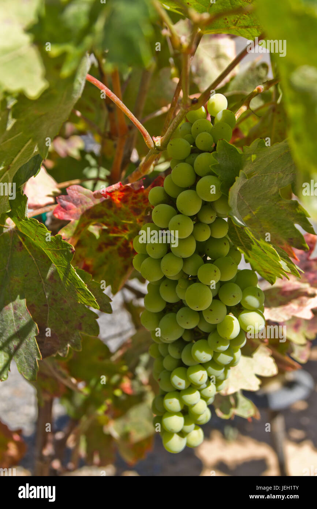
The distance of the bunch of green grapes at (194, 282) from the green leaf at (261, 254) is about 4.3 centimeters.
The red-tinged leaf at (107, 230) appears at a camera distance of 38.4 centimeters.
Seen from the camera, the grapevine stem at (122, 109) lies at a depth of 32.0 centimeters.
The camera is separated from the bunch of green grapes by 33.7 centimeters.
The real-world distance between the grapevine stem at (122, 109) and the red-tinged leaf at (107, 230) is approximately 9.3 centimeters.
